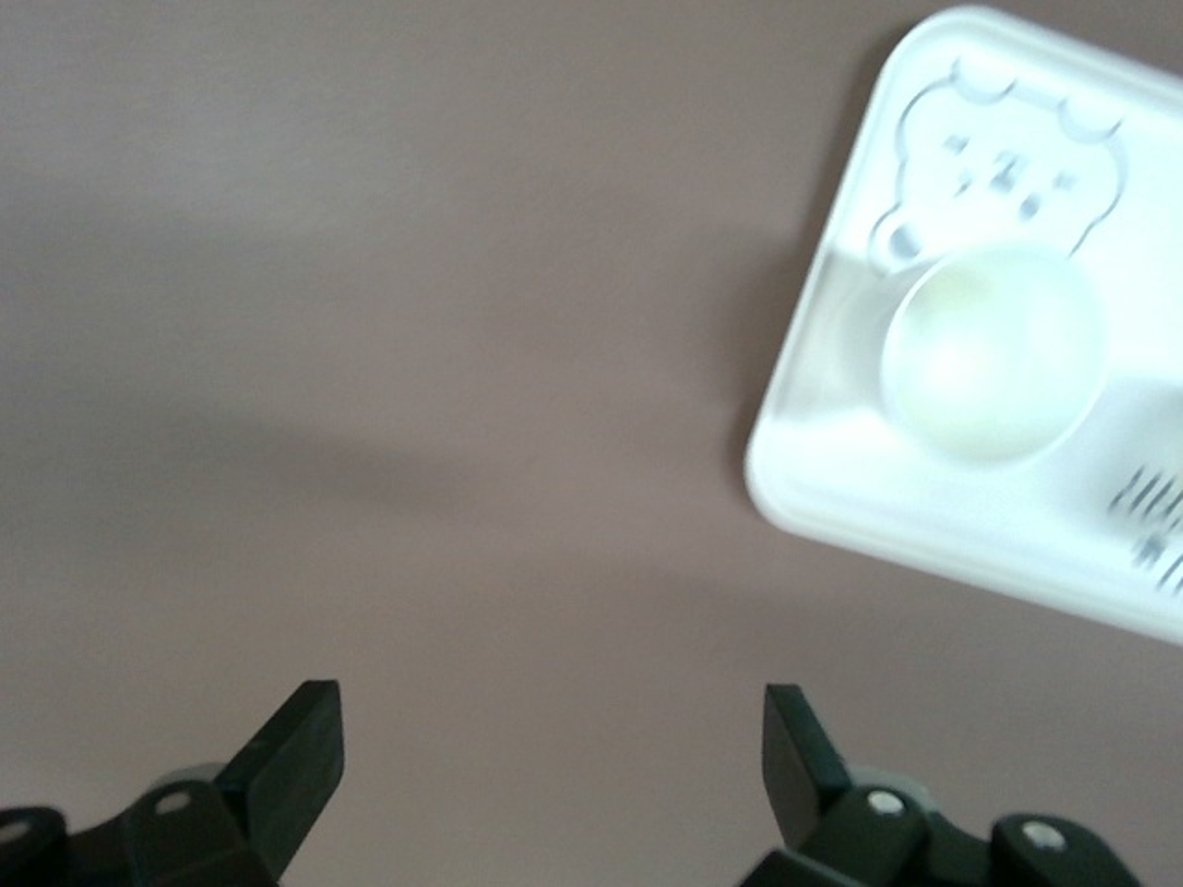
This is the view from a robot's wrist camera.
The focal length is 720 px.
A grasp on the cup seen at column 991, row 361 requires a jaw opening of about ten centimetres.
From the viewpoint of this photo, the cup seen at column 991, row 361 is thirty-one centimetres away.
